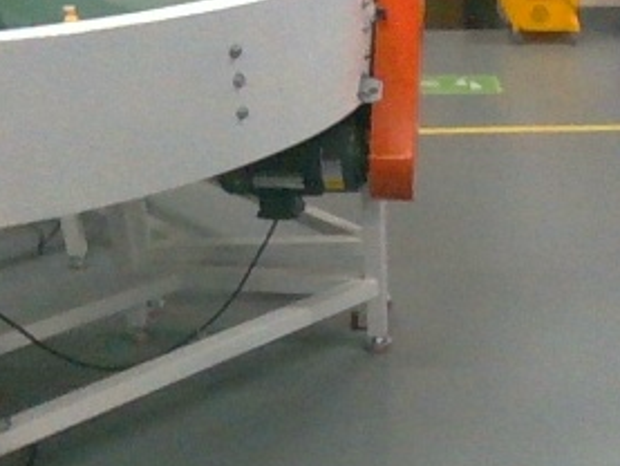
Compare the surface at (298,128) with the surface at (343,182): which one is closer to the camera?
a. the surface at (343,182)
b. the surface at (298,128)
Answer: b. the surface at (298,128)
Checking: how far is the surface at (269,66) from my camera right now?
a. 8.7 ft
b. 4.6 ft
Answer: b. 4.6 ft
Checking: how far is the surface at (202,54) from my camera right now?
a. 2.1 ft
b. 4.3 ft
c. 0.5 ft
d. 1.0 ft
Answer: b. 4.3 ft
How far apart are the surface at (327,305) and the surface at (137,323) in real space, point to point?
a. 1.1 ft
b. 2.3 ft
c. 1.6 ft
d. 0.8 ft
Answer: c. 1.6 ft
